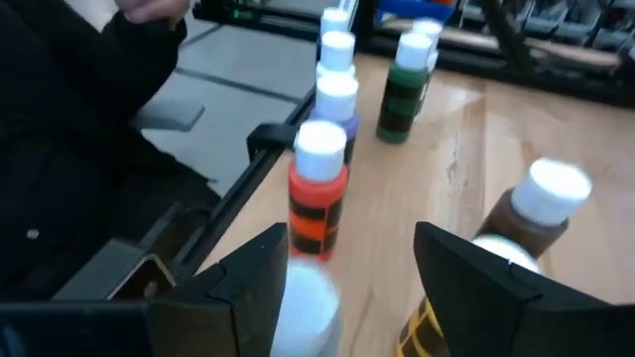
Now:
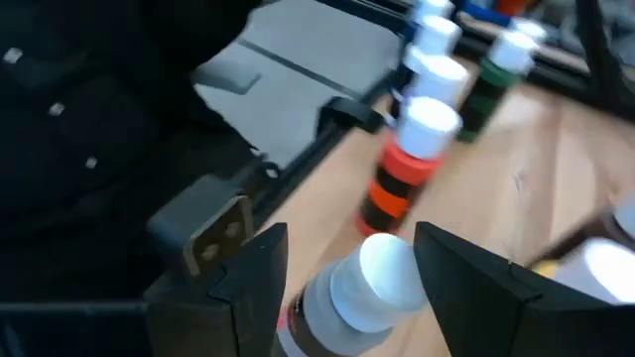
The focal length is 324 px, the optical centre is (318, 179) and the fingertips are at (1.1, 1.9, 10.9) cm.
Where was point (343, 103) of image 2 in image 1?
[270, 130]
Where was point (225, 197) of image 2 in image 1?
[135, 258]
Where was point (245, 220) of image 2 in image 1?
[164, 273]
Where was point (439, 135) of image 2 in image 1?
[333, 157]
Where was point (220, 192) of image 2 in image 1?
[126, 256]
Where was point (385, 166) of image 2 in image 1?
[293, 196]
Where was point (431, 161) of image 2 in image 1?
[336, 181]
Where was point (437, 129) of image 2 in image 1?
[328, 153]
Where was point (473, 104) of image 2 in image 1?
[392, 107]
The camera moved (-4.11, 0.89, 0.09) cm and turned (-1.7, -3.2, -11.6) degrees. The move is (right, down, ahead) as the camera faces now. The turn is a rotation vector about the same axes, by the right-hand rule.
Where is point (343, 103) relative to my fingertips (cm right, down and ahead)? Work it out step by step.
In image 1: (270, 130)
Lens distortion: small
Without the rotation = (270, 130) rotated by (1.7, 3.2, 11.6) degrees = (300, 114)
Disparity in x = 300 − 343 = -43 px
Pixels from centre = 300 − 318 = -18 px
Depth = (focal length × move right − pixels from centre × move ahead) ÷ disparity = (324 × (-4.11) − (-18) × 0.09) ÷ (-43) = (-1331.64 − (-1.62)) ÷ (-43) = -1330.02 ÷ (-43) = 30.9 cm
Right of the camera = (x − centre x) × depth ÷ focal length = (343 − 318) × 30.9 ÷ 324 = 2.4 cm
Down from the camera = (y − centre y) × depth ÷ focal length = (103 − 179) × 30.9 ÷ 324 = -7.2 cm
From the fingertips = (right, down, depth) − fingertips = (2.4, -7.2, 30.9) − (1.1, 1.9, 10.9) = (1.3, -9.1, 20.0) cm
Between the fingers? no
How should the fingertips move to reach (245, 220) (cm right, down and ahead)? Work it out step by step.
In image 1: (164, 273)
Lens distortion: small
Without the rotation = (164, 273) rotated by (1.7, 3.2, 11.6) degrees = (172, 231)
Disparity in x = 172 − 245 = -73 px
Pixels from centre = 172 − 318 = -146 px
Depth = (focal length × move right − pixels from centre × move ahead) ÷ disparity = (324 × (-4.11) − (-146) × 0.09) ÷ (-73) = (-1331.64 − (-13.14)) ÷ (-73) = -1318.5 ÷ (-73) = 18.1 cm
Right of the camera = (x − centre x) × depth ÷ focal length = (245 − 318) × 18.1 ÷ 324 = -4.1 cm
Down from the camera = (y − centre y) × depth ÷ focal length = (220 − 179) × 18.1 ÷ 324 = 2.3 cm
From the fingertips = (right, down, depth) − fingertips = (-4.1, 2.3, 18.1) − (1.1, 1.9, 10.9) = (-5.2, 0.4, 7.2) cm
Between the fingers? no
